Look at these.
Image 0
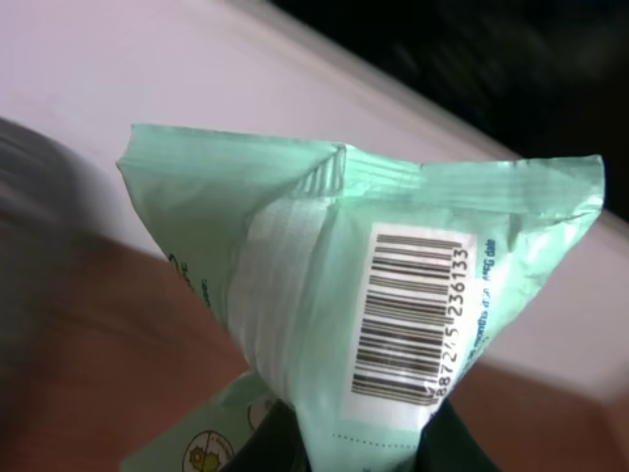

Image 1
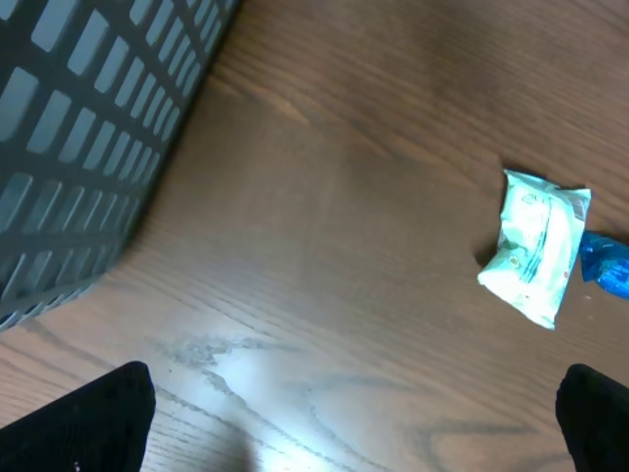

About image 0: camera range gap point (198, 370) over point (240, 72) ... 109 millimetres.
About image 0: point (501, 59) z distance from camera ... 528 millimetres.
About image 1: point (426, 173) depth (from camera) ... 368 millimetres.
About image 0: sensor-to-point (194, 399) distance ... 539 millimetres.
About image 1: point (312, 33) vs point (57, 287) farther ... Point (312, 33).
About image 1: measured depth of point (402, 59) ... 369 millimetres.
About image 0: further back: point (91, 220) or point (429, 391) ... Point (91, 220).
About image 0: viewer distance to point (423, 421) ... 62 millimetres.
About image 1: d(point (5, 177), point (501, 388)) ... 378 millimetres.
